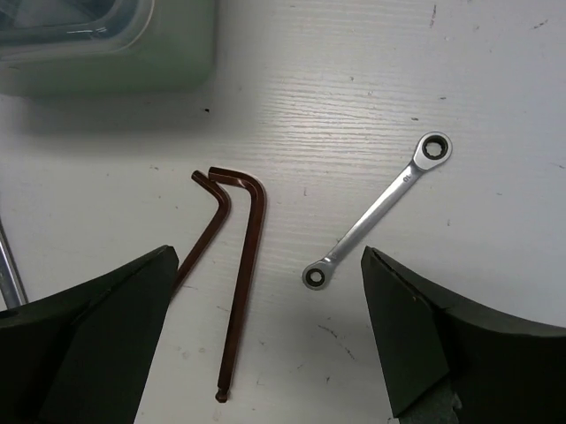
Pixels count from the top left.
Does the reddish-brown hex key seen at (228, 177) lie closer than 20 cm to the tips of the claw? Yes
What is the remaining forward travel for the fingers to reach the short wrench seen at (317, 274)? About 46 mm.
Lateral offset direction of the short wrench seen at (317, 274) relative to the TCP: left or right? For the short wrench seen at (317, 274), it's right.
